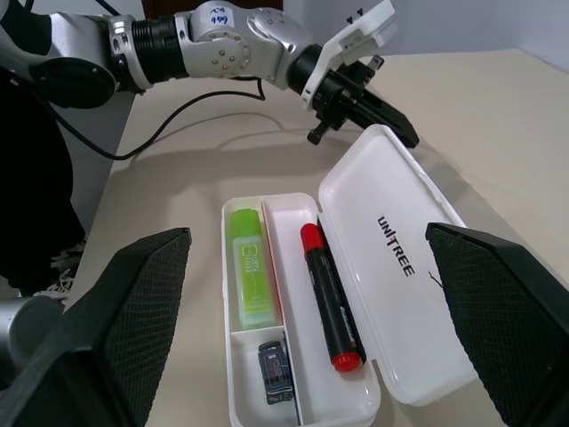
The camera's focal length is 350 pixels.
**Question:** Please work out how wide the red marker located at (328,294) is. (in cm)
**Answer:** 2.0 cm

**Question:** What's the distance from my viewpoint to the lime-green marker located at (250,274), in cm?
**Answer:** 25.5 cm

**Question:** How far does the camera sit from the red marker located at (328,294), in cm?
**Answer:** 24.2 cm

**Question:** Estimate how far the lime-green marker located at (250,274) lies from the red marker located at (328,294) in the physical scene. (in cm)
**Answer:** 5.8 cm

